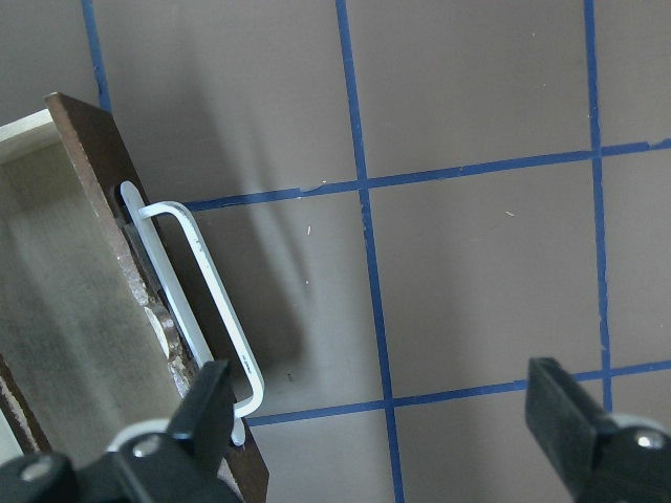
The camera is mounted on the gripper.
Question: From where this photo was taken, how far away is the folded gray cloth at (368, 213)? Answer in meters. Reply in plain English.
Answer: The camera can't see the folded gray cloth from here.

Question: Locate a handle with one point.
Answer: (222, 294)

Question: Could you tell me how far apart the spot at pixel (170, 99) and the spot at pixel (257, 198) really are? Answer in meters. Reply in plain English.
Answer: Close to 0.124 m.

